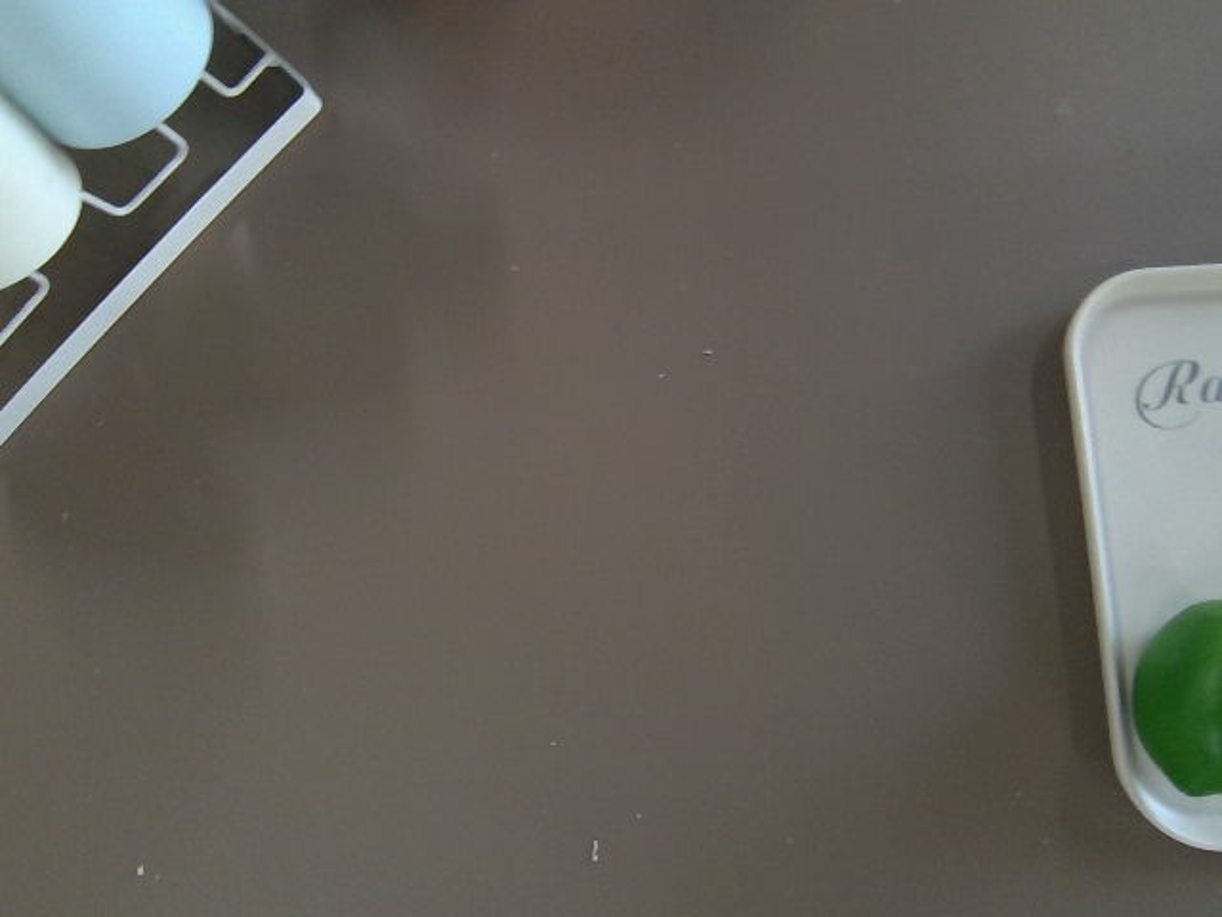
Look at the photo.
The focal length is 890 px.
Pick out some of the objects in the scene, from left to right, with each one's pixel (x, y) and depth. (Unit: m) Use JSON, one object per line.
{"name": "white wire rack", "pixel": [31, 371], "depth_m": 0.387}
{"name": "white cup", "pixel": [41, 188], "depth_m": 0.301}
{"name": "light blue cup", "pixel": [90, 73], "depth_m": 0.288}
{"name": "white tray", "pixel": [1144, 348], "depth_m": 0.356}

